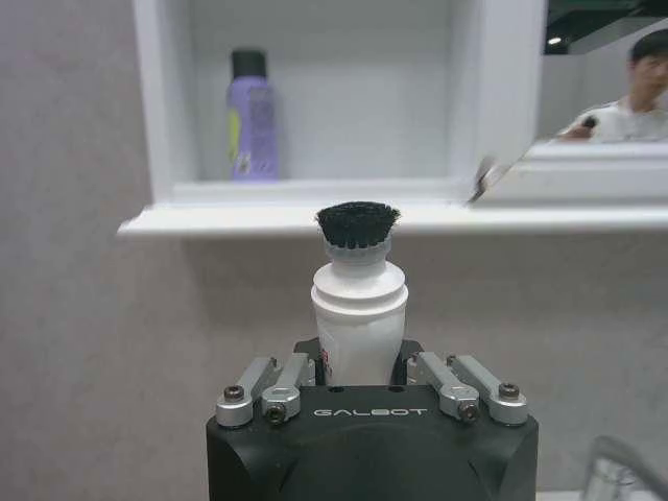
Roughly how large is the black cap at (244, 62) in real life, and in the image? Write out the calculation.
Real size ≈ 3.1 cm
Edge pixels: (232, 63), (265, 62)
Apparent size = √((265 − 232)² + (63 − 62)²) = 33 px
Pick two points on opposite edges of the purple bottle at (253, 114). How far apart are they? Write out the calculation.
Real size ≈ 4.2 cm
Edge pixels: (229, 115), (274, 114)
Apparent size = √((274 − 229)² + (115 − 114)²) = 45 px
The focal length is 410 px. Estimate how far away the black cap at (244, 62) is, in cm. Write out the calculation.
Depth = focal length × real size / apparent size = 410 × 3.1 / 33 = 38.5 cm
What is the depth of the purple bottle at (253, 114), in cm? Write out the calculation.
Depth = focal length × real size / apparent size = 410 × 4.2 / 45 = 38.3 cm
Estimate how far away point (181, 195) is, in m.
0.36
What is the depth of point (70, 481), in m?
0.53
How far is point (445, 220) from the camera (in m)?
0.34
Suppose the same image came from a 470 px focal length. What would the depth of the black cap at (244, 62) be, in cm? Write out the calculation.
Depth = focal length × real size / apparent size = 470 × 3.1 / 33 = 44.2 cm
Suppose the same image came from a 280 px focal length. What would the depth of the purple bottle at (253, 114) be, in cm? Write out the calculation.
Depth = focal length × real size / apparent size = 280 × 4.2 / 45 = 26.1 cm
